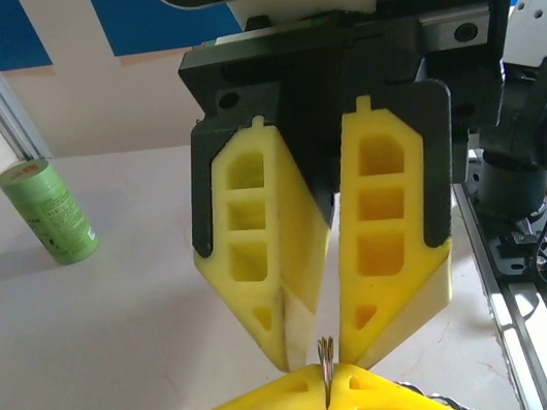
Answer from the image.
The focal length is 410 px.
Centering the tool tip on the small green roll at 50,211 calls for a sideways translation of 28.2 cm left.
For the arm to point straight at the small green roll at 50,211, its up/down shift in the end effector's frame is 8.3 cm down.
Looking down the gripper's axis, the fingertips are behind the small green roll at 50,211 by 30.9 cm.
